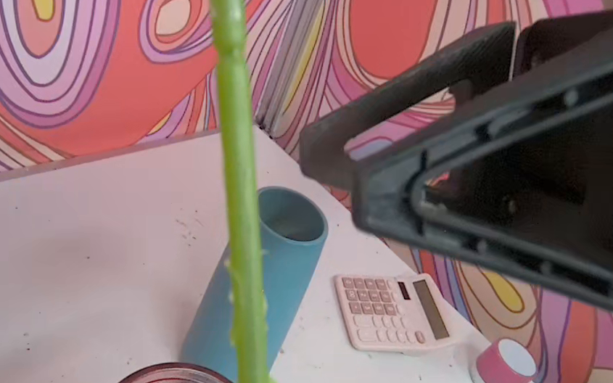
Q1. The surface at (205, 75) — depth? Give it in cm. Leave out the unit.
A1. 84.9

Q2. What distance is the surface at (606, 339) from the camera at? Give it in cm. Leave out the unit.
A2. 71.4

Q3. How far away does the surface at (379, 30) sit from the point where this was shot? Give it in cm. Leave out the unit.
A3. 85.0

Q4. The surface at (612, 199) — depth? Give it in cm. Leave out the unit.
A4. 12.9

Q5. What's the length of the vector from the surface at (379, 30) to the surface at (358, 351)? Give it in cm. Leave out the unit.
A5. 48.8

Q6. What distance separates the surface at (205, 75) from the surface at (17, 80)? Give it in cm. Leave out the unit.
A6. 31.8

